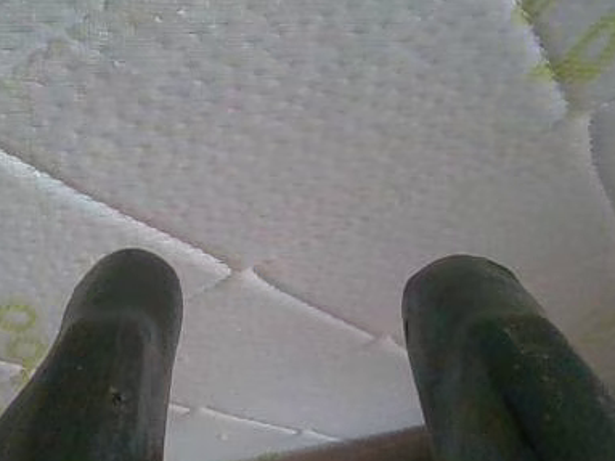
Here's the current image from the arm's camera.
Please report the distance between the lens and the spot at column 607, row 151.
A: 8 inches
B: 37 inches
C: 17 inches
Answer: A: 8 inches
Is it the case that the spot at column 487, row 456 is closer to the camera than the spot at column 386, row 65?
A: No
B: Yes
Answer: B: Yes
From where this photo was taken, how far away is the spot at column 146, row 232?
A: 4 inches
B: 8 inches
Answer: B: 8 inches
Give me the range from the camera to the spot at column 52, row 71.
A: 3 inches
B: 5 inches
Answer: B: 5 inches
